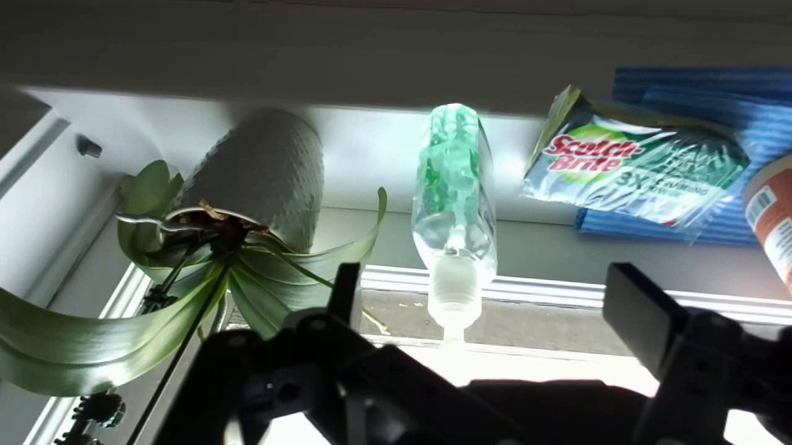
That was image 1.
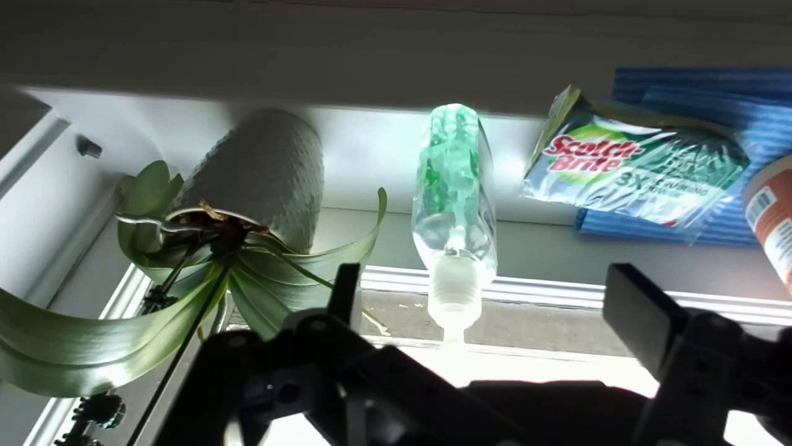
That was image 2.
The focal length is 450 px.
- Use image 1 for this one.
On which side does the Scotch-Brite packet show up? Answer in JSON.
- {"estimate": "right"}
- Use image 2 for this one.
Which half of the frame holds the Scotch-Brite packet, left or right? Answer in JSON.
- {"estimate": "right"}
